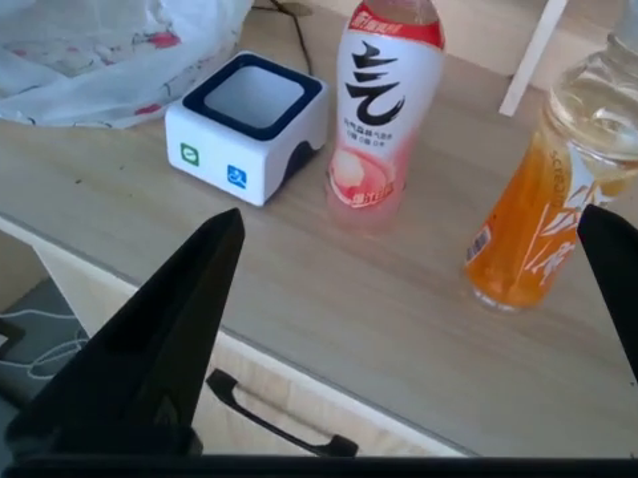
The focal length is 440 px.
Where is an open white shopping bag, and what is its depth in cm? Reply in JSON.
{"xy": [92, 48], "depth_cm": 48.4}
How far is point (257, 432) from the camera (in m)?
0.407
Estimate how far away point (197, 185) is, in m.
0.378
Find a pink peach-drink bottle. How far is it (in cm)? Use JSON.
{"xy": [378, 108], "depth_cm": 26.9}
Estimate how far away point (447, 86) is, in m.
0.550
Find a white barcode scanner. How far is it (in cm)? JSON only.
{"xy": [246, 126], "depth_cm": 34.4}
